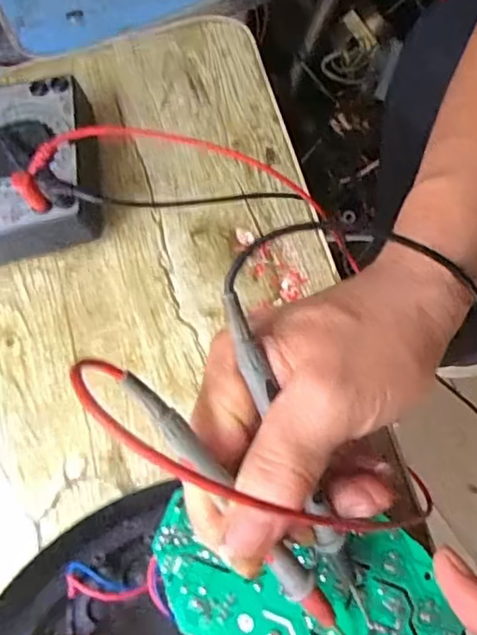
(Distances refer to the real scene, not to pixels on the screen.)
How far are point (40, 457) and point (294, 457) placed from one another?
19.3cm

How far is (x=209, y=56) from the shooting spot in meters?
0.45

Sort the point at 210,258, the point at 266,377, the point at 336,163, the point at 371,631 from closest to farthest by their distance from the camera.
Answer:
the point at 266,377 → the point at 371,631 → the point at 210,258 → the point at 336,163

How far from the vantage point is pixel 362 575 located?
0.862 ft

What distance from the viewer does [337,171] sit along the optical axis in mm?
814

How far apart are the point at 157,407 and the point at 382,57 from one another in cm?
69.4

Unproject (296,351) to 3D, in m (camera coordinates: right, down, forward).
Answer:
(0.022, 0.012, 0.228)

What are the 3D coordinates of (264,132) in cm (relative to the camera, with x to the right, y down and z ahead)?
(1.9, -12.3, 41.4)

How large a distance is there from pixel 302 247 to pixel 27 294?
0.556 ft

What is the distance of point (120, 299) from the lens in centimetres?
38.8

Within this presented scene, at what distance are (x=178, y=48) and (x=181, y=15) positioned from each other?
0.04m

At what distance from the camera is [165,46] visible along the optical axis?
0.46 m

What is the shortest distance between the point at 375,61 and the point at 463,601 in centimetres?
70.2

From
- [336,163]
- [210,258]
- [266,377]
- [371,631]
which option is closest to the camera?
[266,377]

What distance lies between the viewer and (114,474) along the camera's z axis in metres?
0.35

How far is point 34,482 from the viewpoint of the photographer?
1.164 ft

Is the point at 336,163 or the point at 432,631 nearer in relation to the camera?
the point at 432,631

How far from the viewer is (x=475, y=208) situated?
0.25 m

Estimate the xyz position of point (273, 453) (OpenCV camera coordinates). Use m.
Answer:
(0.013, 0.047, 0.219)

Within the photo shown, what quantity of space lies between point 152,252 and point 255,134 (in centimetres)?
10.5

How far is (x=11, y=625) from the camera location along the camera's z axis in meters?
0.29

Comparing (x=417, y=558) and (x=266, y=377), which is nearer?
(x=266, y=377)
